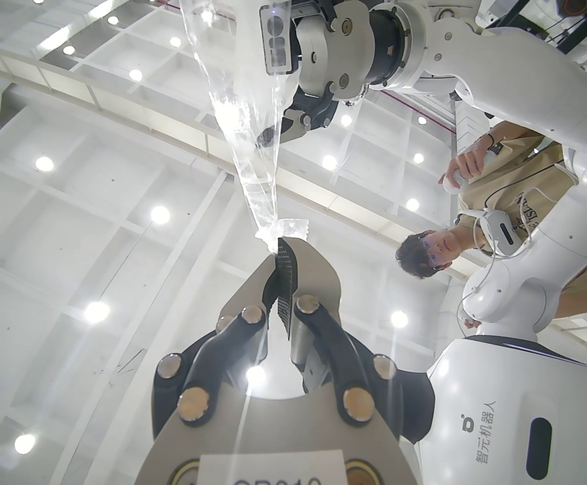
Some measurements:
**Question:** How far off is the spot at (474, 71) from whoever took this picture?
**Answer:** Approx. 20.0 cm

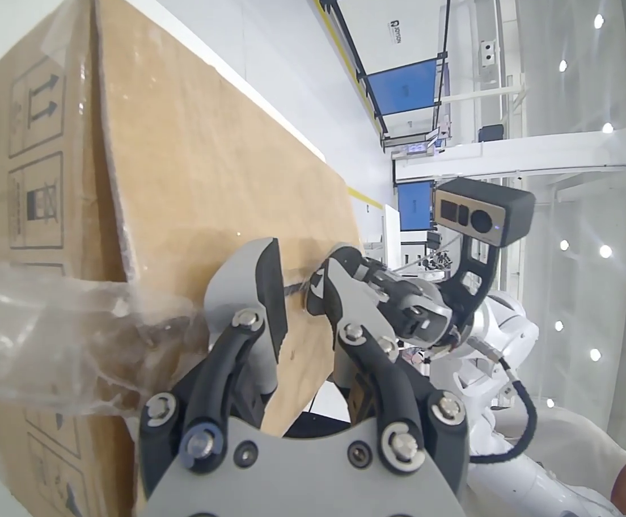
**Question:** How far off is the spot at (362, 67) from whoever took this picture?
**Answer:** Approx. 339.2 cm

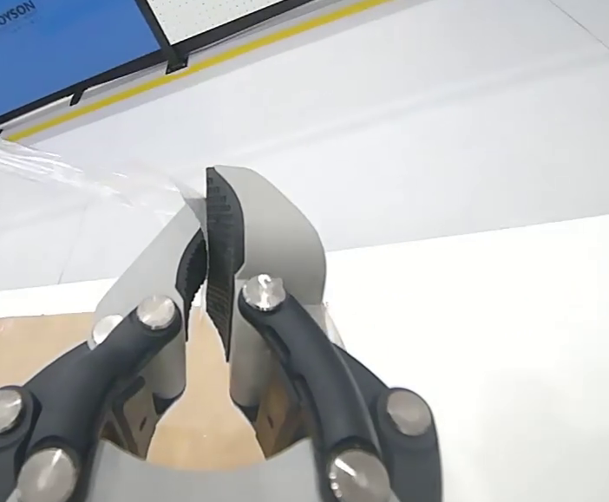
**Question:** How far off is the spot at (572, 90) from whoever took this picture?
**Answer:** Approx. 131.4 cm

